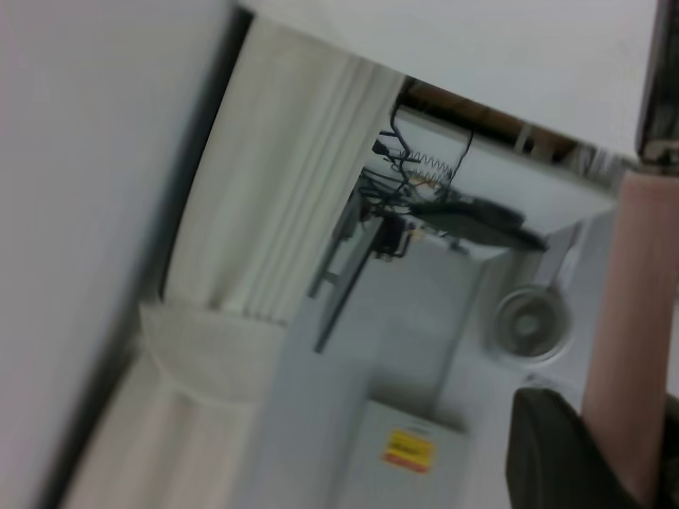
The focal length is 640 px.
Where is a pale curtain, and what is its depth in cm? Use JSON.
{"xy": [286, 212], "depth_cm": 79.5}
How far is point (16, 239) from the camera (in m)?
0.503
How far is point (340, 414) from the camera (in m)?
2.681
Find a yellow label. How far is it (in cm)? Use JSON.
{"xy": [408, 451], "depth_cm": 266.9}
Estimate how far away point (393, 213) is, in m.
1.885
